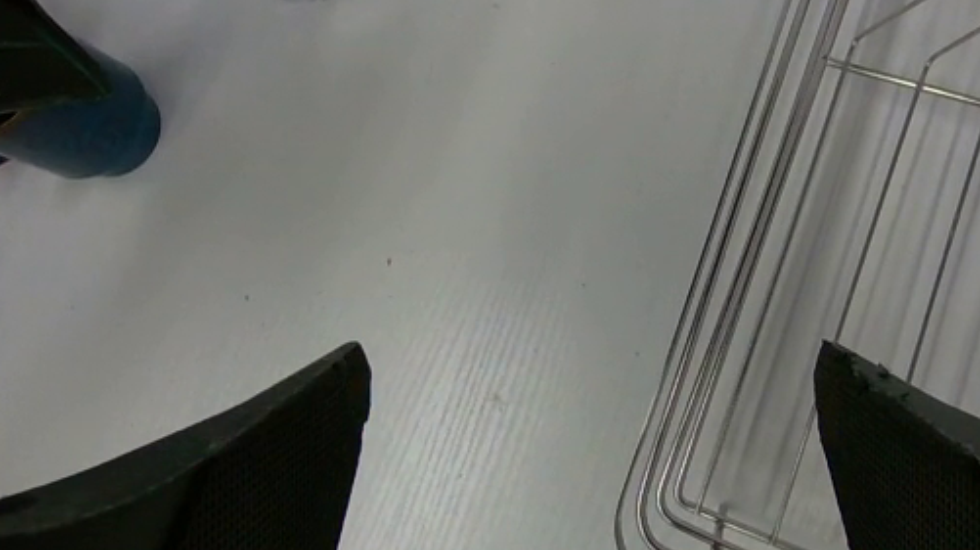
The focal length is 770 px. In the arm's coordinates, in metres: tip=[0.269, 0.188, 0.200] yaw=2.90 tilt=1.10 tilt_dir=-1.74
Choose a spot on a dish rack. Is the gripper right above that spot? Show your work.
Dish rack: pixel (977, 186)
Spot straight below the gripper: (657, 397)
Gap right in the image ≈ 0.141 m
Gap up in the image ≈ 0.087 m
Image right, in the arm's axes = (cos(yaw), sin(yaw)) = (cos(2.90), sin(2.90)) = (-0.971, 0.239)
Image up, in the arm's axes = (-sin(yaw), cos(yaw)) = (-0.239, -0.971)
Move = gap right × image right + gap up × image up = 0.141 × (-0.971, 0.239) + 0.087 × (-0.239, -0.971) = (-0.158, -0.051) m
New position = tip + move = (0.269, 0.188) + (-0.158, -0.051) = (0.111, 0.137) m
Length of the move = √((-0.158)² + (-0.051)²) = 0.166 m
Lined up (within 0.02 m)? 0.166 ≥ 0.02, so no
